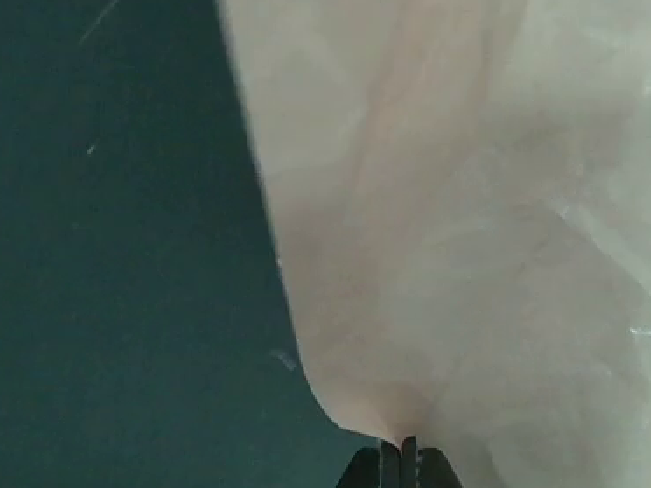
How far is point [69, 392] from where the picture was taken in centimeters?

Approx. 27.2cm.

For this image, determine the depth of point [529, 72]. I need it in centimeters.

Approx. 18.9cm.

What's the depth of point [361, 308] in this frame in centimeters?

Approx. 21.9cm.

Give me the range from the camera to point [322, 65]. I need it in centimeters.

Approx. 22.4cm.

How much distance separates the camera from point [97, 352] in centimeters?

Approx. 26.6cm.

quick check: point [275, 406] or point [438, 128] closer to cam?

Point [438, 128].

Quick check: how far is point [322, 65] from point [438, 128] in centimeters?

Approx. 4.6cm.

